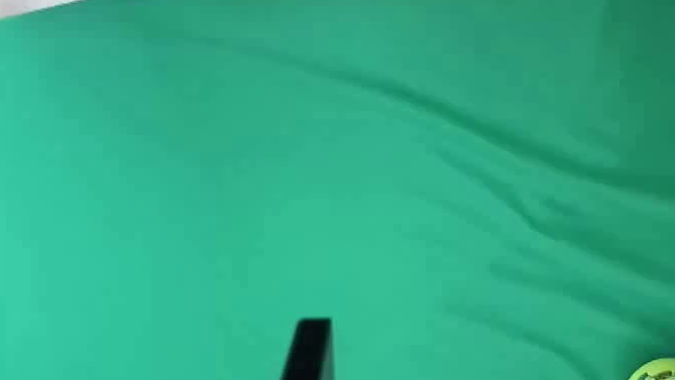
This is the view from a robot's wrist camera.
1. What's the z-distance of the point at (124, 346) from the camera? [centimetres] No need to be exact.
About 71 centimetres.
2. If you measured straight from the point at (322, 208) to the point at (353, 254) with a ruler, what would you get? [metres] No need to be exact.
It's about 0.05 metres.
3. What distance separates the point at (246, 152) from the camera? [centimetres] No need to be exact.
66 centimetres.
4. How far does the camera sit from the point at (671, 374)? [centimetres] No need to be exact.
It's 64 centimetres away.
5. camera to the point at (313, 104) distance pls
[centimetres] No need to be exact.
About 65 centimetres from the camera.
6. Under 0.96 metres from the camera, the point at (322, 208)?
yes
